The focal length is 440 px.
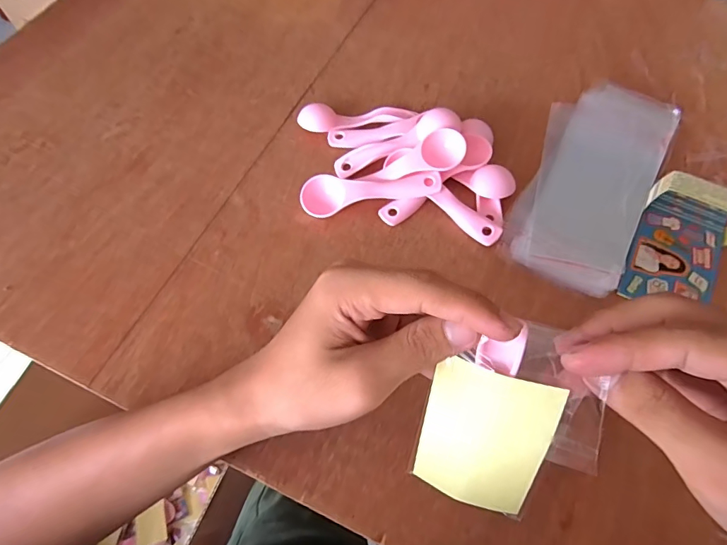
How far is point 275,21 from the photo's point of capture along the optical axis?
1.674 ft

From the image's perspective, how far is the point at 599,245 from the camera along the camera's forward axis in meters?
0.35

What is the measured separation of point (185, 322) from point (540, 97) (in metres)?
0.40

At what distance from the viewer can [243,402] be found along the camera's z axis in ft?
0.70

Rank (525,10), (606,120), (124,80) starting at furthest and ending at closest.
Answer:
1. (525,10)
2. (124,80)
3. (606,120)

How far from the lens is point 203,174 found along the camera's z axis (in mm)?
403

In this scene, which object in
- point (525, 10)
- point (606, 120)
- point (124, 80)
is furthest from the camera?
point (525, 10)

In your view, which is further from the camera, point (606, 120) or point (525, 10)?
point (525, 10)

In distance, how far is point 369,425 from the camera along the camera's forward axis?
29.5cm

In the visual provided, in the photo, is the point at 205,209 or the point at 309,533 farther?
the point at 309,533

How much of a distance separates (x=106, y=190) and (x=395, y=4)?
386mm

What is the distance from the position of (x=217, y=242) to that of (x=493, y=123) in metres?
0.28

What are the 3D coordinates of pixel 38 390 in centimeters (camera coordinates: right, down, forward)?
(-55.5, 20.2, 75.2)

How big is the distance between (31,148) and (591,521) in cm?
55.0

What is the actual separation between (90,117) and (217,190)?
168 mm

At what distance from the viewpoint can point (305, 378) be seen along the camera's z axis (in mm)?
197

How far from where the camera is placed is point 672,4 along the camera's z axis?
525 millimetres

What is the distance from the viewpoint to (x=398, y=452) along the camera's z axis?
28.7 centimetres

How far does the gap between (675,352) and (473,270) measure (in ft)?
0.63

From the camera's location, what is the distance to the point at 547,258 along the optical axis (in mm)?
343

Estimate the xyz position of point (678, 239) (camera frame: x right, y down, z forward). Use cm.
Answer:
(25.6, -2.7, 35.7)

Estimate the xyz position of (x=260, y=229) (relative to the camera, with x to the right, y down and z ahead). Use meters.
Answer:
(-0.087, -0.036, 0.369)
